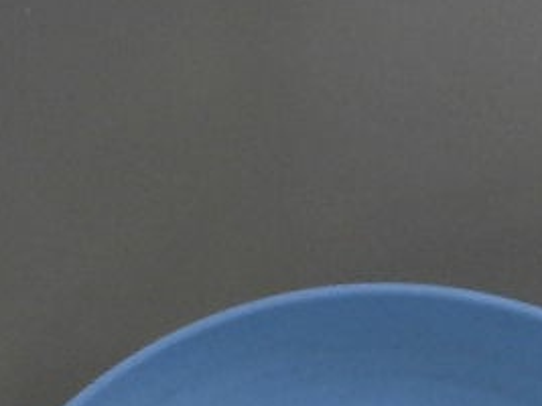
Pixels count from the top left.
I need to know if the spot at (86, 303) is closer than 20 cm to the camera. No.
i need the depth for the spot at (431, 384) 22.4 cm or so.
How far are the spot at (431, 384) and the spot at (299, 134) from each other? roughly 7.6 cm
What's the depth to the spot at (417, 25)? 25.3 cm.
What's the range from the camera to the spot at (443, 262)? The depth is 24.0 cm.
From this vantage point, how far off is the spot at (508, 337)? The camera is 21.2 cm from the spot at (508, 337).
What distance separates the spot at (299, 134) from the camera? The camera is 25.5 cm from the spot at (299, 134).
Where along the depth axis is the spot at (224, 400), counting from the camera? 22.9 cm.
